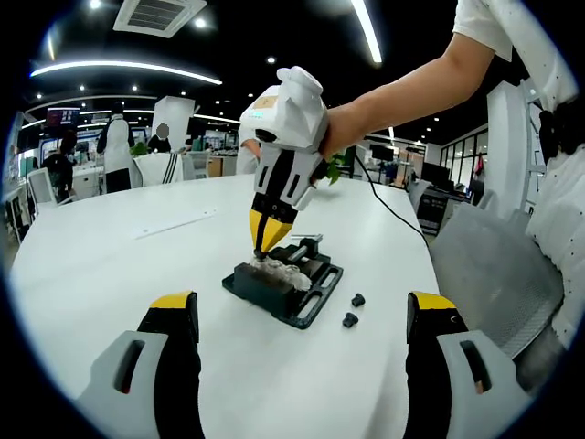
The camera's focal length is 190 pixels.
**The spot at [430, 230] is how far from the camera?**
~92.0in

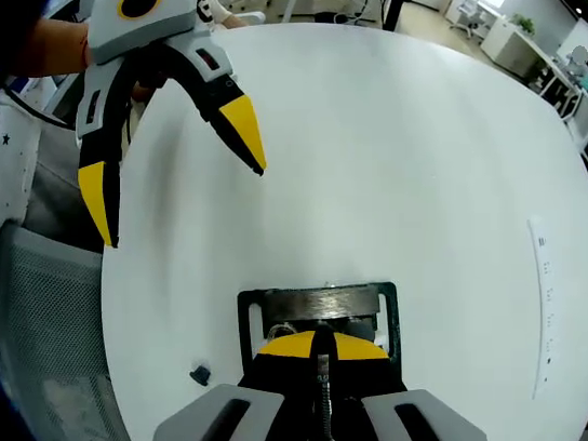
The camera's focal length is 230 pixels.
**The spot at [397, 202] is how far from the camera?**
~8.3in

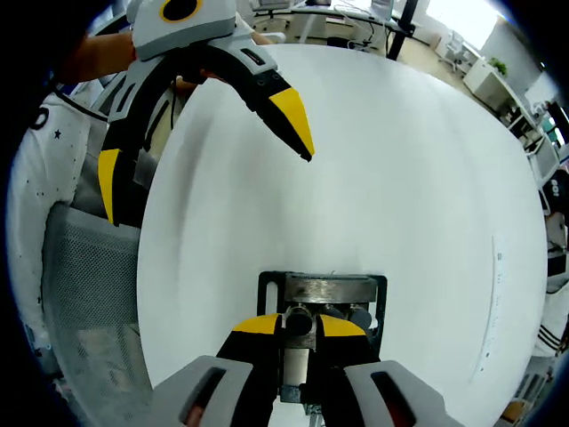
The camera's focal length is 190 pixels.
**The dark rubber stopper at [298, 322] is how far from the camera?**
~4.4in

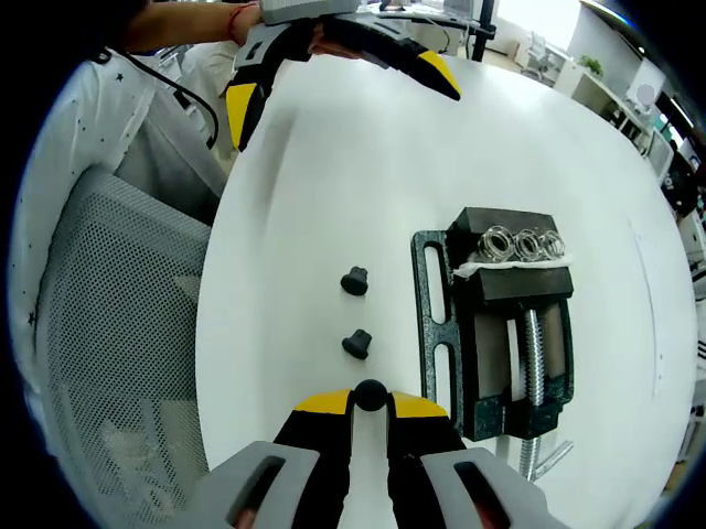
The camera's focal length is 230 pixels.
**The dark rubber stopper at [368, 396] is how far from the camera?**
~4.1in

